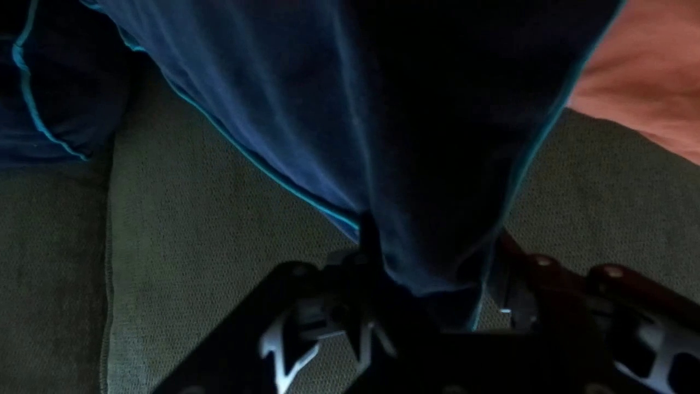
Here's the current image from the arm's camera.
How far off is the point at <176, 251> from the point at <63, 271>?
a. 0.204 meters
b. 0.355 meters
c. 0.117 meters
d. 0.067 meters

c

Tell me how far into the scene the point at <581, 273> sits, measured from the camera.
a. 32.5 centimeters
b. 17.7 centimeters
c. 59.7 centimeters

a

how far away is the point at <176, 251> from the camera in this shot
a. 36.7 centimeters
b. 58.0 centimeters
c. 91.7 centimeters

a

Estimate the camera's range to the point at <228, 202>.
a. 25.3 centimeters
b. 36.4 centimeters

b

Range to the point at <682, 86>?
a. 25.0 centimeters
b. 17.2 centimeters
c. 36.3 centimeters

a

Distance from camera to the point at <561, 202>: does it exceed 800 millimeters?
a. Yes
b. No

b

